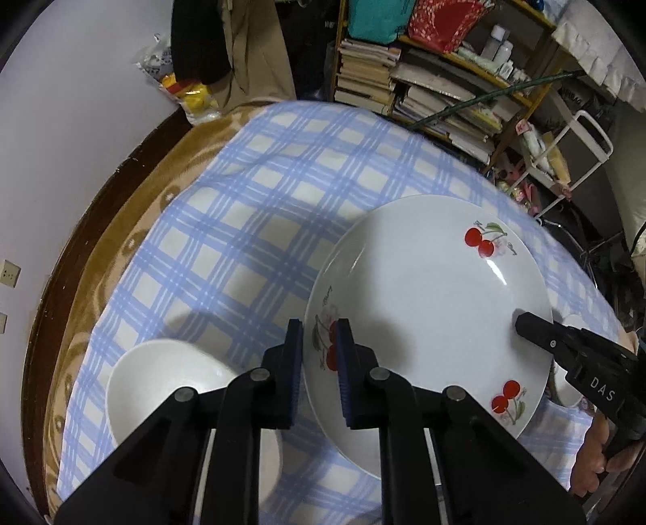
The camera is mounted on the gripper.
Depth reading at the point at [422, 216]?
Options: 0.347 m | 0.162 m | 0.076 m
0.162 m
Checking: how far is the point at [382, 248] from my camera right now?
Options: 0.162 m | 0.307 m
0.162 m
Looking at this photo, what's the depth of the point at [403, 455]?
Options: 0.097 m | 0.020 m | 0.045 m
0.045 m
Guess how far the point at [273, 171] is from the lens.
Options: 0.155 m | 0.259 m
0.259 m
